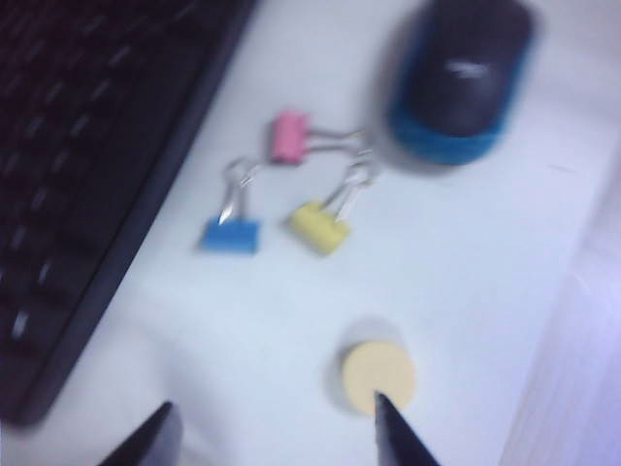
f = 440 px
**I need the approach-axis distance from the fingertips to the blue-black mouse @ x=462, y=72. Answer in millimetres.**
138 mm.

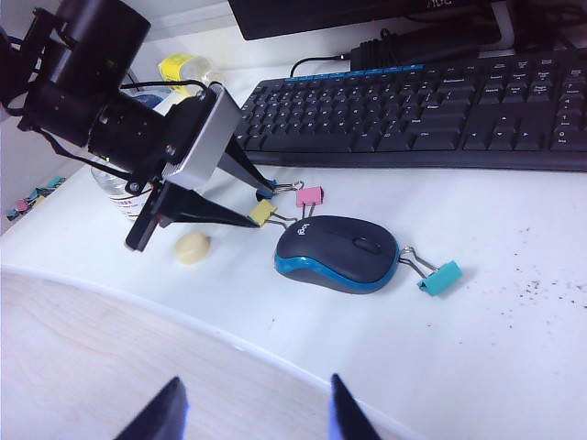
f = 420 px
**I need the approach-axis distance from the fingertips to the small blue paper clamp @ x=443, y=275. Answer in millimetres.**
155 mm.

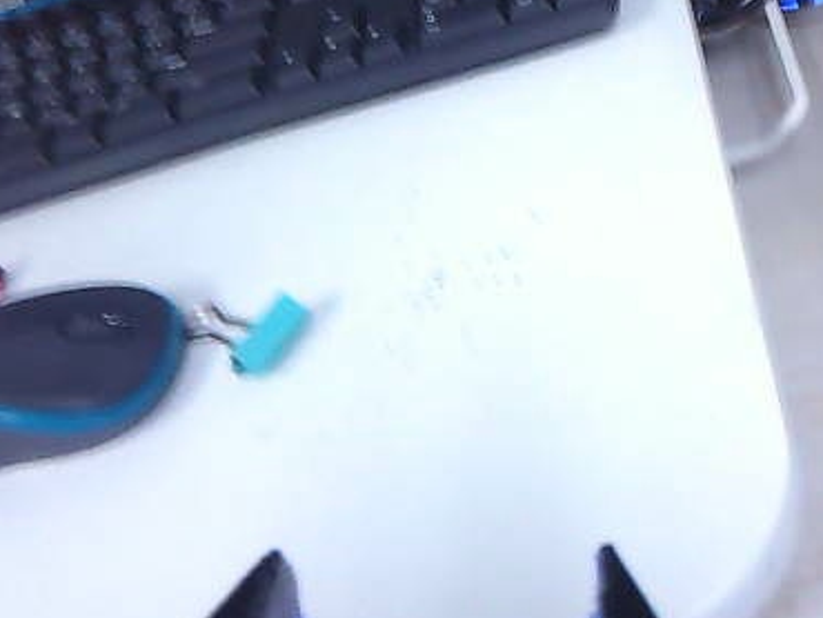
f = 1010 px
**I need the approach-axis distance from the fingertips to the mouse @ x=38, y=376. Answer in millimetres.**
164 mm.

